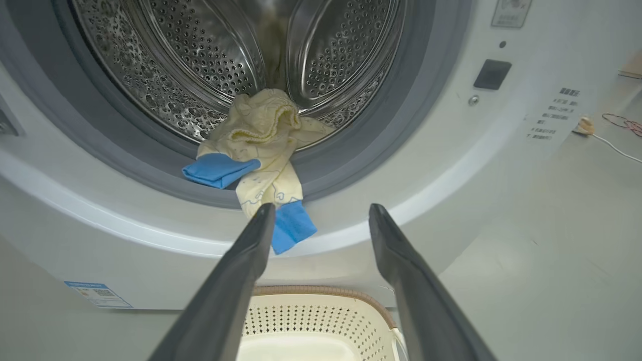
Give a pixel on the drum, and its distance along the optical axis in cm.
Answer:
(200, 49), 49.9 cm

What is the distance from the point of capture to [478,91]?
0.20m

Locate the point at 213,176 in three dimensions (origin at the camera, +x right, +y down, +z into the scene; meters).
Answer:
(-0.112, 0.004, 0.261)

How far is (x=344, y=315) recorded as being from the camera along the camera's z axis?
401mm

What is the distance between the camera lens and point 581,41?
16.1 centimetres

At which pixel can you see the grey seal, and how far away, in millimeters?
[381,125], 225 millimeters

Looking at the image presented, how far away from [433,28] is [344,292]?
0.35m

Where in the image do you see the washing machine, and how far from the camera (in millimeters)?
(452, 166), 246 millimeters

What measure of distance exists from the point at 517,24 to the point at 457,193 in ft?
0.51

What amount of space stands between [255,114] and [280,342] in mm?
398

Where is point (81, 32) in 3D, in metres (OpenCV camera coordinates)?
(-0.226, -0.133, 0.221)

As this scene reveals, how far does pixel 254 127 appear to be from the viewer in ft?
1.32

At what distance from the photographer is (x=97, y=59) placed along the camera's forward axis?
24.0 centimetres

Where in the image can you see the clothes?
(261, 145)

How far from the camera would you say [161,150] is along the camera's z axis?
266 millimetres

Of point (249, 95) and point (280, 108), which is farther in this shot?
point (249, 95)

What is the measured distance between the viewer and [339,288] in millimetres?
391

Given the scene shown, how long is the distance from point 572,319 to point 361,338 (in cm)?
53.7

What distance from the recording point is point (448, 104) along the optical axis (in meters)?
0.21

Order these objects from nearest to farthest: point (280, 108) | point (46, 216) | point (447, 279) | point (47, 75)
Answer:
point (47, 75), point (46, 216), point (280, 108), point (447, 279)

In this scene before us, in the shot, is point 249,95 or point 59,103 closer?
point 59,103
